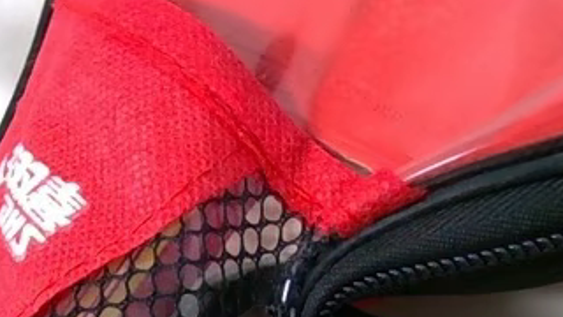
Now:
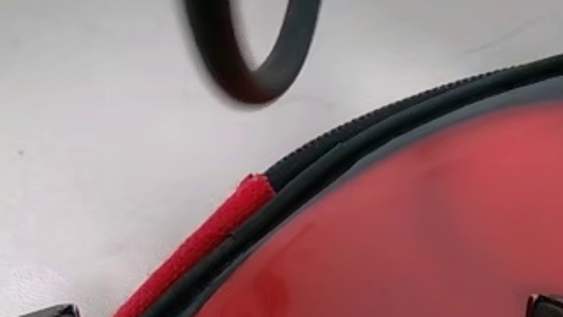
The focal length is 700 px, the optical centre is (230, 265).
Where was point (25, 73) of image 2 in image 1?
out of view
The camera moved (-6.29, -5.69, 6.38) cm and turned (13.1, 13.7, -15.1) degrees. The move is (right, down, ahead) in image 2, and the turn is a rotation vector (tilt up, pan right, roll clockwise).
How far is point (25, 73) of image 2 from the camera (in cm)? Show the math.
Match in image 1: out of view, so can't triangulate
Depth by eye ~ 16.6 cm
